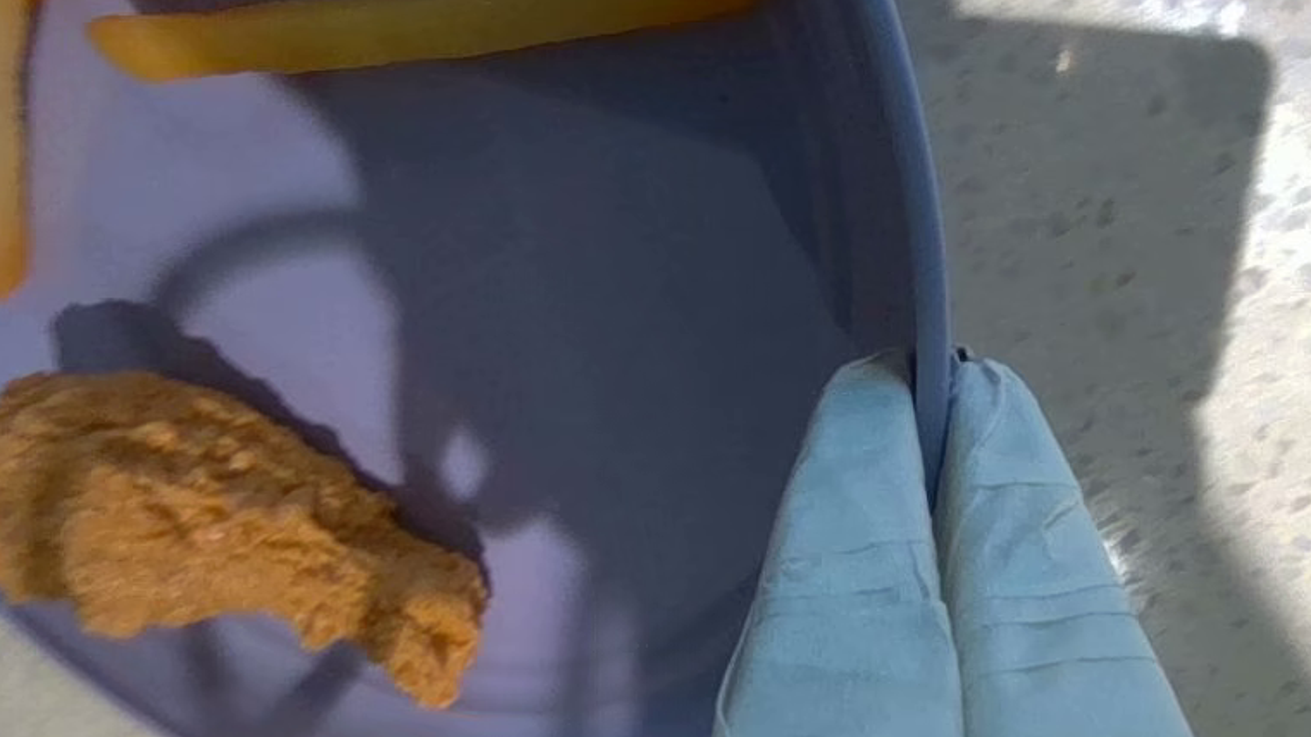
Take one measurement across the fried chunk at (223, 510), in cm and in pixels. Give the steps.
Real span ≈ 3.6 cm
Edge pixels: (199, 623), (246, 404)
Span in the image = √((246 - 199)² + (623 - 404)²) = 224 px
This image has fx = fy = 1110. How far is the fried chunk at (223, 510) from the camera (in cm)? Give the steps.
Distance from the camera = focal length × real span / span in the image = 1110 × 3.6 / 224 = 17.8 cm
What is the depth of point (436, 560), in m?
0.190
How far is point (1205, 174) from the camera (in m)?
0.154
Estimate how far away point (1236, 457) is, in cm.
17.4
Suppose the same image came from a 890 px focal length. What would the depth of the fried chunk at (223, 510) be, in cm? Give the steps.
Distance from the camera = focal length × real span / span in the image = 890 × 3.6 / 224 = 14.3 cm
